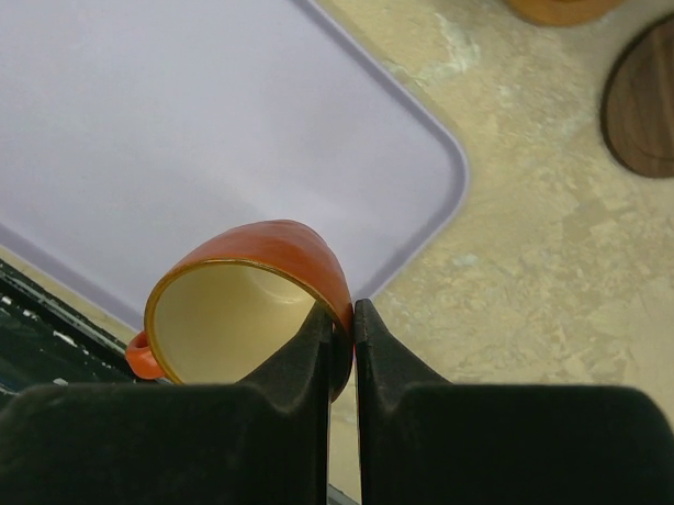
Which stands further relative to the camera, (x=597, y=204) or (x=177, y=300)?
(x=597, y=204)

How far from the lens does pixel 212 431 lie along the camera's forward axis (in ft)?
0.106

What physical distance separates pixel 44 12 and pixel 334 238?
19.2 cm

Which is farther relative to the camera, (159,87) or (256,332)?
(159,87)

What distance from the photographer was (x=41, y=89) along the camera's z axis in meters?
0.237

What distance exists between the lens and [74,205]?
262 mm

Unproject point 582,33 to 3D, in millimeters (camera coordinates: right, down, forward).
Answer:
(131, -117, 227)

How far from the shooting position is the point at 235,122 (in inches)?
9.57

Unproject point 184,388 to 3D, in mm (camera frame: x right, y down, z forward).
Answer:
(-12, 11, 35)

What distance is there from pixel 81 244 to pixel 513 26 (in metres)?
0.281

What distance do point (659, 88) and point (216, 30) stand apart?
0.241m

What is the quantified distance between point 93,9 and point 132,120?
5.5 cm

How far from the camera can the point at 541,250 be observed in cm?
27.4

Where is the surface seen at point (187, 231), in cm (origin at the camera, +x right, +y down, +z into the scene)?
(-9.2, -1.3, 26.8)

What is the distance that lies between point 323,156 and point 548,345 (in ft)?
0.676

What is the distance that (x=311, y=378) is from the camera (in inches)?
3.16

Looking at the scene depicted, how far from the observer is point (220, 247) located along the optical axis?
0.426 feet

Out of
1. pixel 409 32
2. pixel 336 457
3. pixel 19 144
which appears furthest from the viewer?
pixel 336 457

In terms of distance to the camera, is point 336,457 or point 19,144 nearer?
point 19,144

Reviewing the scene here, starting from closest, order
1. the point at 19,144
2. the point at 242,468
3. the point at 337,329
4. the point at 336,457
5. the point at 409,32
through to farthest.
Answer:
the point at 242,468, the point at 337,329, the point at 409,32, the point at 19,144, the point at 336,457

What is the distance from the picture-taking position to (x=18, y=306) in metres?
0.288

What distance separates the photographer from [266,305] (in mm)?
175
